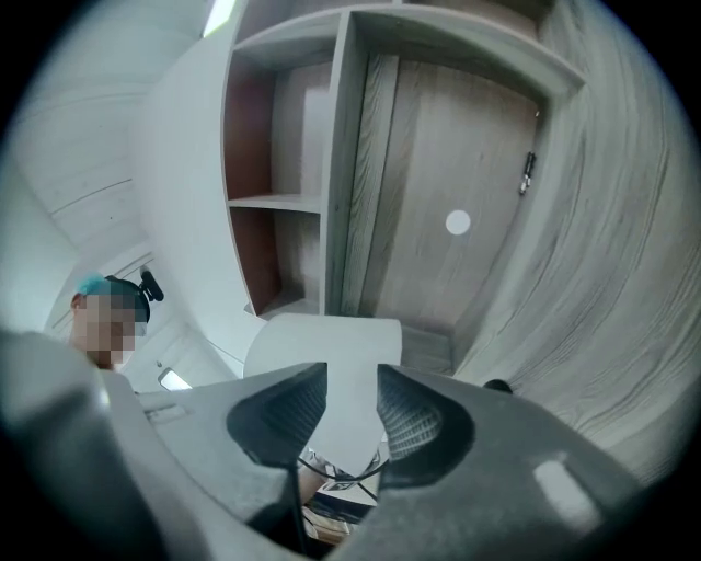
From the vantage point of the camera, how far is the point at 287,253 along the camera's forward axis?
44.7 cm

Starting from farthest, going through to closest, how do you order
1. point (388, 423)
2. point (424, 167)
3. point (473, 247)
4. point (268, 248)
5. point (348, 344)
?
point (268, 248) > point (473, 247) > point (424, 167) > point (348, 344) > point (388, 423)

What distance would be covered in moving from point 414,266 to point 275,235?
1.221 feet

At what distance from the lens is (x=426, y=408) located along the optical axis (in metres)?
0.063

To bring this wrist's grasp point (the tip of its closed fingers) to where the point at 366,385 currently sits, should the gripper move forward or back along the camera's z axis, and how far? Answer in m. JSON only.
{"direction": "forward", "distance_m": 0.026}

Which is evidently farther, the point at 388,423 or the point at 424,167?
the point at 424,167

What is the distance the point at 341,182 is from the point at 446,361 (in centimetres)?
46.7

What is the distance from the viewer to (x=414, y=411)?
0.233 feet

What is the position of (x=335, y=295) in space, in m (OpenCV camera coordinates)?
(-0.039, 0.030, 0.383)

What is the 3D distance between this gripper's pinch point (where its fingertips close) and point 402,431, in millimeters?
60

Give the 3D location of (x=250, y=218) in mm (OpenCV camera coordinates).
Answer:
(-228, -143, 323)

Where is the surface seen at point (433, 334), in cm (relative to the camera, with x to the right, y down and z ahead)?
(23.7, 15.4, 44.6)

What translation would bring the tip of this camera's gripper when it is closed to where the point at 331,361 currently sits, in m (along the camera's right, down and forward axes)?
(-0.014, 0.027, 0.051)

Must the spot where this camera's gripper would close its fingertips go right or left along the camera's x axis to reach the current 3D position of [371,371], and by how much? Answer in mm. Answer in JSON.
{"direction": "right", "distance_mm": 25}

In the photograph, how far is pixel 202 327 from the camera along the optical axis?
1226mm

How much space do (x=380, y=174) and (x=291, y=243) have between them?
0.281 meters

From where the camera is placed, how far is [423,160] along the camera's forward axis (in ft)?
0.814

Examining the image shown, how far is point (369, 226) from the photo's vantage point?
33.2cm

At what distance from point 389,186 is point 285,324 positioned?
30.1 cm

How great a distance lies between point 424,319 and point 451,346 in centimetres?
10.9

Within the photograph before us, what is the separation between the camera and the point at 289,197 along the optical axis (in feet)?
0.936

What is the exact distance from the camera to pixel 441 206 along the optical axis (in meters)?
0.281

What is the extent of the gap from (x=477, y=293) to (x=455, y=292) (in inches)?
2.17

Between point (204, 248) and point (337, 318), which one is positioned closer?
point (337, 318)

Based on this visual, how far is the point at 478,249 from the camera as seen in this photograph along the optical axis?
29.7 cm

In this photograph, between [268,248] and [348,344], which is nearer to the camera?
[348,344]

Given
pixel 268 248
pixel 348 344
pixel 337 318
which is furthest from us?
pixel 268 248
